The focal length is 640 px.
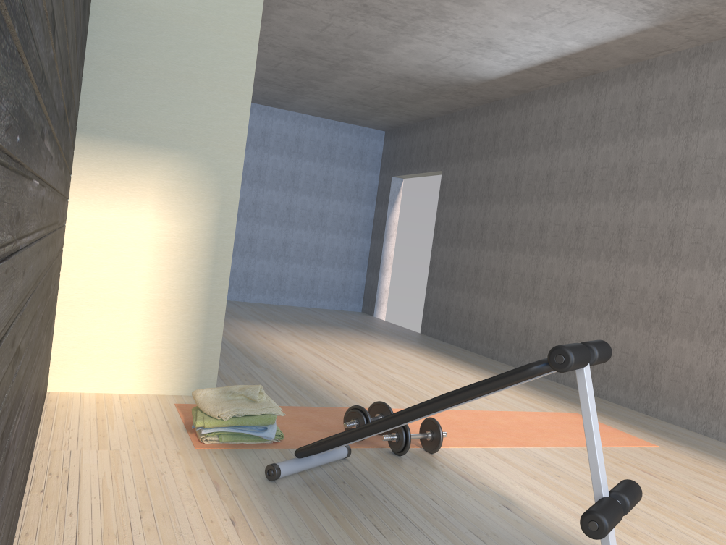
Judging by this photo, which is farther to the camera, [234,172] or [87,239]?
[234,172]

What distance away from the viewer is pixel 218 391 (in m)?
3.11

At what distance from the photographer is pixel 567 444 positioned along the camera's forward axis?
12.0ft

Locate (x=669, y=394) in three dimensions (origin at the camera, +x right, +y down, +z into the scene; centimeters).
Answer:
(222, 89, 465)

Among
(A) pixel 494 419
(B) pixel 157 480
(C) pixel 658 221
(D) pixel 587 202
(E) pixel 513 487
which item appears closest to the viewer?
(B) pixel 157 480

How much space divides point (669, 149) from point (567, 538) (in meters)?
3.54

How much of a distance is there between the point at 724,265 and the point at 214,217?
3.39m

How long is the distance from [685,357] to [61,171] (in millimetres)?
4206

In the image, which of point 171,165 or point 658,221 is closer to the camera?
point 171,165

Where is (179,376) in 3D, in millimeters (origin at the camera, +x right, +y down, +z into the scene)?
(-1035, 589, 3625)

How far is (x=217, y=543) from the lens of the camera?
1.97 meters

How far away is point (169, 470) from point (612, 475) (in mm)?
2135

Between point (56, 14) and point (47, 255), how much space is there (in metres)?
0.85

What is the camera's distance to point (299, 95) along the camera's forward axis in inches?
317

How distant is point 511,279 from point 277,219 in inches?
154

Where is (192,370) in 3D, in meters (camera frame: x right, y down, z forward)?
(-0.97, 0.56, 3.65)

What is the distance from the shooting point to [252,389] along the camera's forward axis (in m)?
3.11

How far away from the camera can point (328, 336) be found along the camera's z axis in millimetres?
6710

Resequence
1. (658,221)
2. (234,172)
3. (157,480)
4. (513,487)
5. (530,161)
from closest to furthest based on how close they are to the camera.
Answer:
1. (157,480)
2. (513,487)
3. (234,172)
4. (658,221)
5. (530,161)

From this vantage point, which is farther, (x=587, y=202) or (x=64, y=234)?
(x=587, y=202)

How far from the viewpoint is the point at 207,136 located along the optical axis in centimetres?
358

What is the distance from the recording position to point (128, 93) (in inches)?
134

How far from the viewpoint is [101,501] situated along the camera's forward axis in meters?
2.15
